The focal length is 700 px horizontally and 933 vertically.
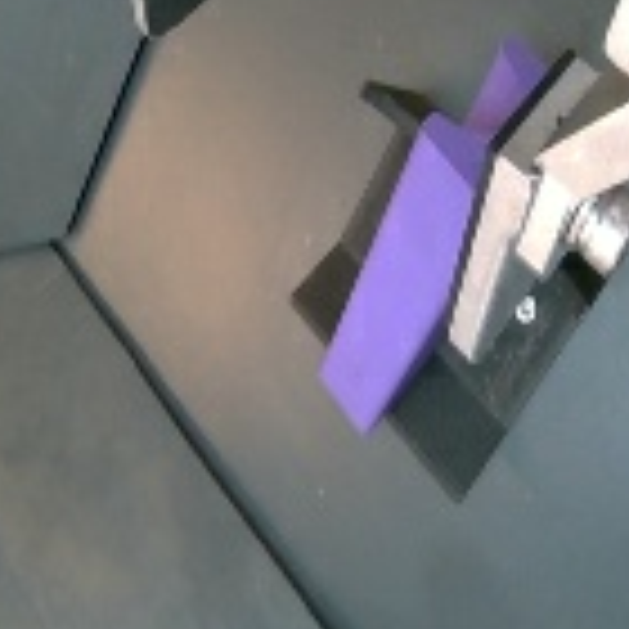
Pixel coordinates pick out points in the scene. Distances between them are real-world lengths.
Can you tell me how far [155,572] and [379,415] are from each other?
7.28 inches

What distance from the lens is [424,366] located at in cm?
37.8

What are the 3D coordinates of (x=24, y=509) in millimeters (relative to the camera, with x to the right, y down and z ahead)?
(-187, 94, 446)

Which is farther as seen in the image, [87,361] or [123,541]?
[87,361]

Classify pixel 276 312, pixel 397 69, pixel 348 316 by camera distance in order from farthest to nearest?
1. pixel 276 312
2. pixel 397 69
3. pixel 348 316

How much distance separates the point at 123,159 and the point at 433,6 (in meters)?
0.23

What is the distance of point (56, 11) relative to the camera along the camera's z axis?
432 mm

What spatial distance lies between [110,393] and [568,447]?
0.29m

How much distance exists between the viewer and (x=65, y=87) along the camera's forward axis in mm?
454

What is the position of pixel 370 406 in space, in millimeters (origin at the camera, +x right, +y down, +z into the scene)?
(26, 32, 336)

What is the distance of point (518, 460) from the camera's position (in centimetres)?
37.7

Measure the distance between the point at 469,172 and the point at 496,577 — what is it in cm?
21.8

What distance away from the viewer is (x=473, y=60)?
1.189 feet

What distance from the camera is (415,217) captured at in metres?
0.26

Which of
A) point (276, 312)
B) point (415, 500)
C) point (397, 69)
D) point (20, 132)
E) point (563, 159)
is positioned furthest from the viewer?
point (20, 132)

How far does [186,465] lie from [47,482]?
0.299 feet

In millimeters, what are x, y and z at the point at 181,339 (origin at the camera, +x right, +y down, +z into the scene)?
(-89, 12, 469)

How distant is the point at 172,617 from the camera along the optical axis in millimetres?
429

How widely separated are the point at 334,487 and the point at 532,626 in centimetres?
12.2

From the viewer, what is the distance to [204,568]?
44.0cm

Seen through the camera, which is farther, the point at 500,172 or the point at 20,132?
the point at 20,132

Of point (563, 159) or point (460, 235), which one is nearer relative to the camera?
point (563, 159)

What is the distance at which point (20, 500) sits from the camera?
1.468 ft
